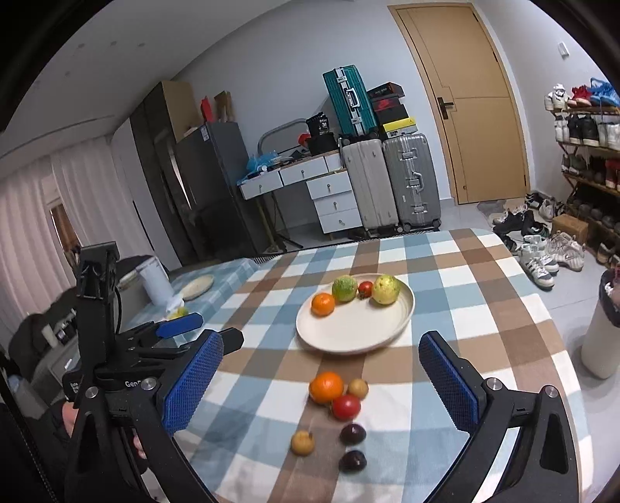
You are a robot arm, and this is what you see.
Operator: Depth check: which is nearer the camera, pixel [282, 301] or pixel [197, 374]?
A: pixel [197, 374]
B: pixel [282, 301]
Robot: A: pixel [197, 374]
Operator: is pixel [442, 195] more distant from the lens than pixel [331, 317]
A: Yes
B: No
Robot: A: Yes
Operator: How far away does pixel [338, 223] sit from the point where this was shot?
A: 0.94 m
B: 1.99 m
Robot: B: 1.99 m
